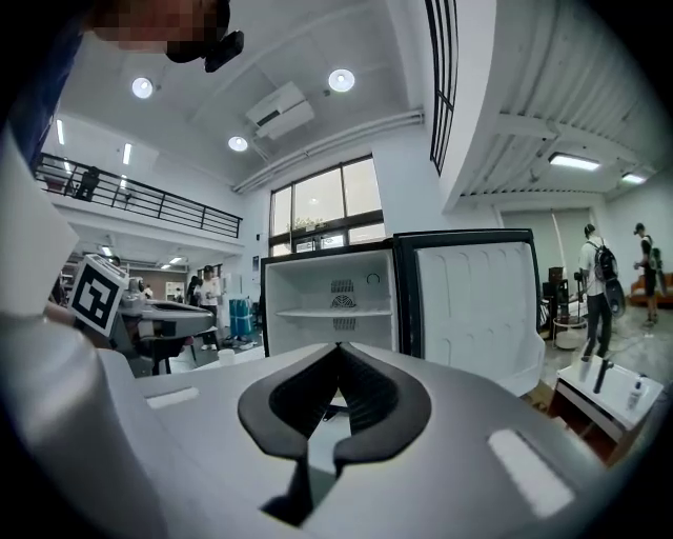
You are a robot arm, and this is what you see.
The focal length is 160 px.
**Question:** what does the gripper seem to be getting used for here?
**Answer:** opening or reaching into a fridge

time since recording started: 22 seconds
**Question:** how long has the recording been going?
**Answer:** 22 seconds

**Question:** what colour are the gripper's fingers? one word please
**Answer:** black

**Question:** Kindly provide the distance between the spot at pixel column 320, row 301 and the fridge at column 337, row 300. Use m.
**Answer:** 0.07

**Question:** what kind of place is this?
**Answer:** a large indoor lab or workshop

